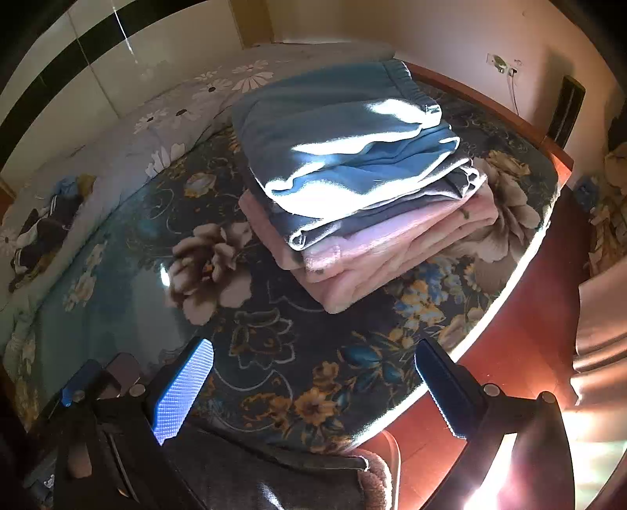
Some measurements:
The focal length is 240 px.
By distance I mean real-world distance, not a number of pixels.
Between the spot at <252, 362> and the spot at <209, 282>, what's the distance?
Approximately 12.0 cm.
Is the spot at <310, 369> nearer than 45 cm to the camera or not? Yes or no?
Yes.
Give me the range from the camera to the spot at <209, 282>.
About 29.7 cm from the camera.
